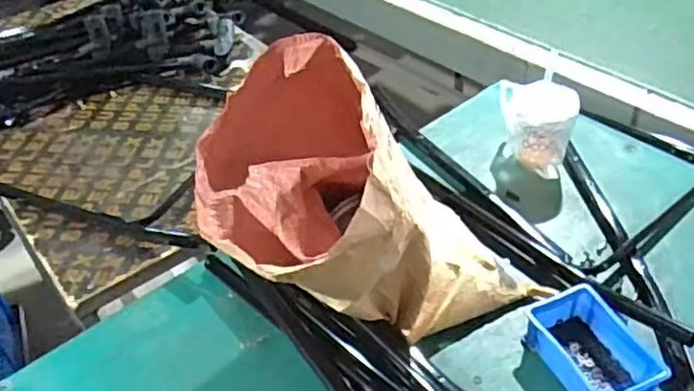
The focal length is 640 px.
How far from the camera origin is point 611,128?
111.8 cm

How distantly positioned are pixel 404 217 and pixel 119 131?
798 mm

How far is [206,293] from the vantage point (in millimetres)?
887

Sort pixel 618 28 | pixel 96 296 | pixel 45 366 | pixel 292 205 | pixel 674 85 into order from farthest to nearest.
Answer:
pixel 618 28, pixel 674 85, pixel 96 296, pixel 45 366, pixel 292 205

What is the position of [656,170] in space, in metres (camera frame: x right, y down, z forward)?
(0.494, -0.041, 1.022)

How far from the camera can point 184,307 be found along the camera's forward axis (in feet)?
2.887

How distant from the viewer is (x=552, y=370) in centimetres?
75.3

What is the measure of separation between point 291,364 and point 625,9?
1177 mm

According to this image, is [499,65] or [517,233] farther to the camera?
[499,65]

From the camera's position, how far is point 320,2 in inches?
106.28

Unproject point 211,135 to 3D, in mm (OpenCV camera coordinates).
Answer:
(-151, -67, 713)

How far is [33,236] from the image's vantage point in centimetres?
100.2

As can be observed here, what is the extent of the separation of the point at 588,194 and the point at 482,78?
521mm

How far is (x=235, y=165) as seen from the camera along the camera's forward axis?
2.415 ft

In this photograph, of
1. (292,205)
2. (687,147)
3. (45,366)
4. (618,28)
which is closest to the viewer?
(292,205)

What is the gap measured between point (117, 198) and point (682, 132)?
3.094 feet

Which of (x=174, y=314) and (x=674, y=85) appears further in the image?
(x=674, y=85)

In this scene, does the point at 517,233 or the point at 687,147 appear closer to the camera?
the point at 517,233

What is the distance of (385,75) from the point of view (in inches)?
103.36

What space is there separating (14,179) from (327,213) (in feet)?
2.052

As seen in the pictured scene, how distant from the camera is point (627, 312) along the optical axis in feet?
2.652

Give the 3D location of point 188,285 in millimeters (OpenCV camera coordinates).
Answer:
(-225, 127, 905)

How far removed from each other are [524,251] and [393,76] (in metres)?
1.839
